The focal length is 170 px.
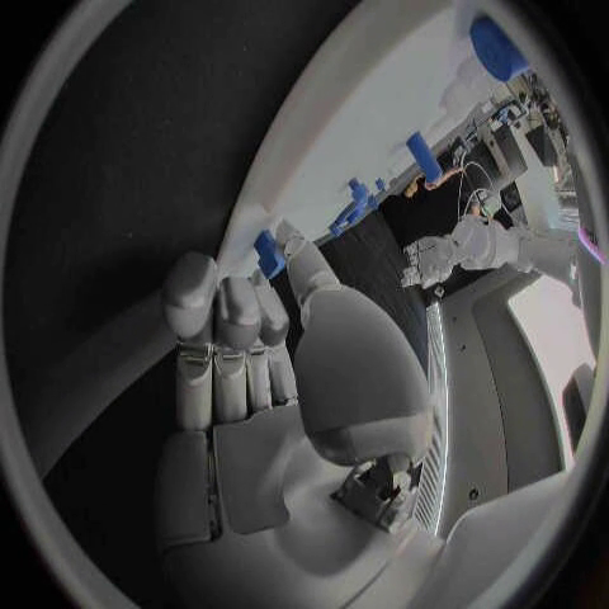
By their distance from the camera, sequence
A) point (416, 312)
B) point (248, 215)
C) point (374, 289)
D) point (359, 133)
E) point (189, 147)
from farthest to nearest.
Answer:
point (416, 312) → point (374, 289) → point (248, 215) → point (359, 133) → point (189, 147)

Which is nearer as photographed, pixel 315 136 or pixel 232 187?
pixel 315 136

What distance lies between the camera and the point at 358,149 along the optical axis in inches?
2.95

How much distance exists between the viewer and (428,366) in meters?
1.607

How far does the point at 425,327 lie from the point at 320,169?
2669 millimetres

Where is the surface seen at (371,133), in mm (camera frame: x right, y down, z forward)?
(37, -70, 67)

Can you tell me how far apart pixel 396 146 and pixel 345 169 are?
0.064 m

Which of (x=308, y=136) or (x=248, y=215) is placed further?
(x=248, y=215)

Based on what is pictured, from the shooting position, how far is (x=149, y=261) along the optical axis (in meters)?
0.063

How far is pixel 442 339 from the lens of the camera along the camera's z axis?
177.1 cm

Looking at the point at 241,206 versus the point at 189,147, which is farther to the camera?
the point at 241,206

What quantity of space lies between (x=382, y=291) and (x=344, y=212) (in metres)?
1.278

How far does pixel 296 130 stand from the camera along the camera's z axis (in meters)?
0.051

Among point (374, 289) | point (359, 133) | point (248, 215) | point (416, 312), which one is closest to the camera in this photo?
point (359, 133)

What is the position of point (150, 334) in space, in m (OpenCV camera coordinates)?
(-0.130, 0.021, 0.115)

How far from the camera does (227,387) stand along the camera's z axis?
0.084 m

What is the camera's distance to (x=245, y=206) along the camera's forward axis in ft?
0.263

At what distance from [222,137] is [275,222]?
0.078 metres

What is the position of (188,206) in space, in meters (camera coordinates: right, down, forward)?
(-0.047, -0.033, 0.059)

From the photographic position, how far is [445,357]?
1542 millimetres

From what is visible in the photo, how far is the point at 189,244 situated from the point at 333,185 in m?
0.091

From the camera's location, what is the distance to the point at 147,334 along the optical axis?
0.365ft

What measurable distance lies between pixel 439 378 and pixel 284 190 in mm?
2112
